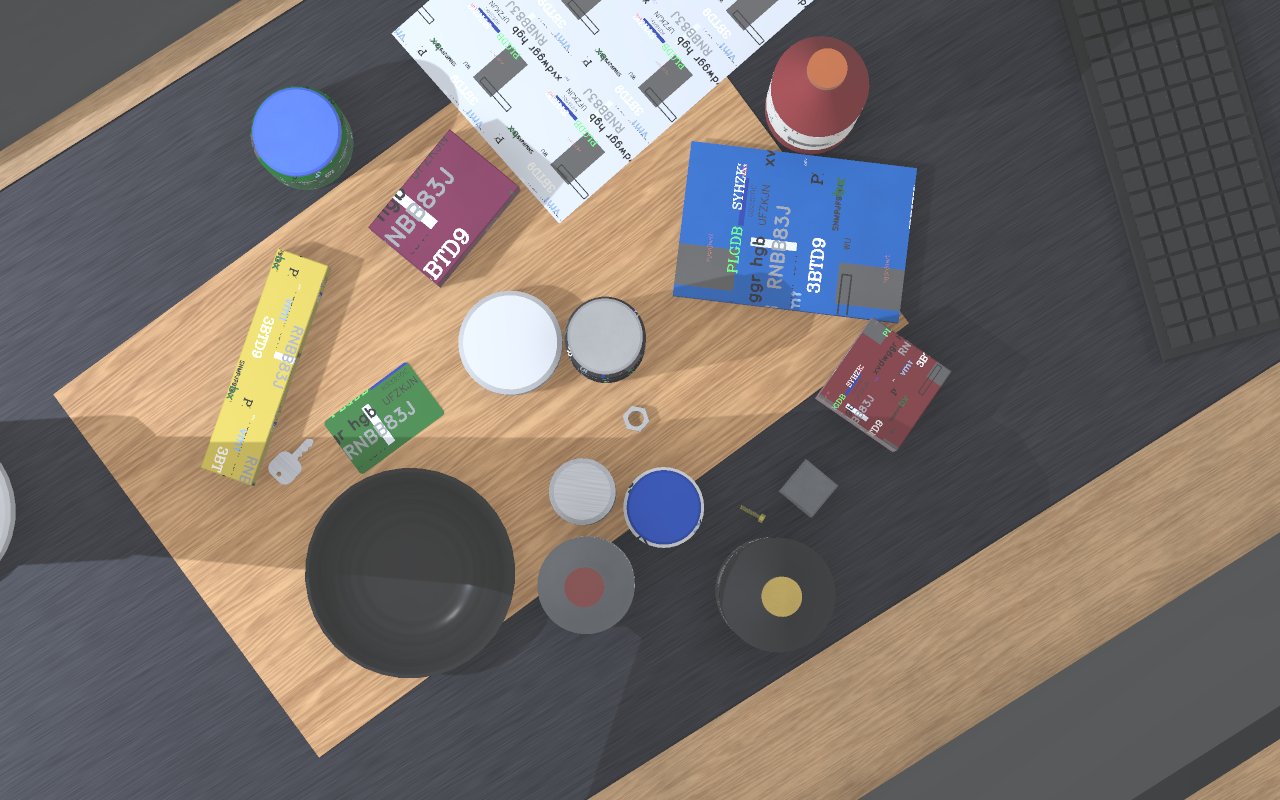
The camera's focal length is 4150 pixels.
* **the box at (266,367) depth (from camera):** 11.1 ft
* **camera depth of the bottle at (816,94):** 10.4 ft
* **estimated 3D distance, the nut at (637,427) to the bottle at (816,94):** 1.2 ft
